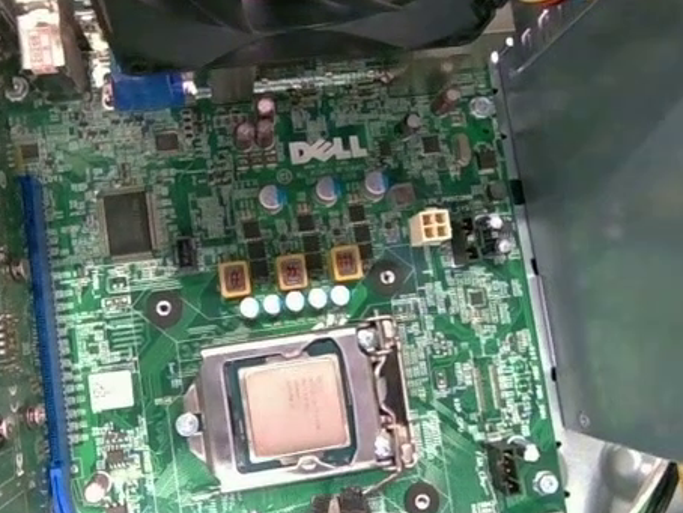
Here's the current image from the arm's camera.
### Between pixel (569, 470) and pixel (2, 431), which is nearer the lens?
pixel (2, 431)

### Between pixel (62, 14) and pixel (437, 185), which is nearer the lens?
pixel (62, 14)

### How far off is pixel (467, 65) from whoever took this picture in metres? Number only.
0.214

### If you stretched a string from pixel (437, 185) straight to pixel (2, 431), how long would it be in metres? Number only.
0.153

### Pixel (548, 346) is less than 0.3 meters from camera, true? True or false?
true

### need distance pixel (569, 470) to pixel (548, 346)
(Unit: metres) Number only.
0.045

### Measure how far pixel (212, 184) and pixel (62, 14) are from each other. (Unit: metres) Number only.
0.068

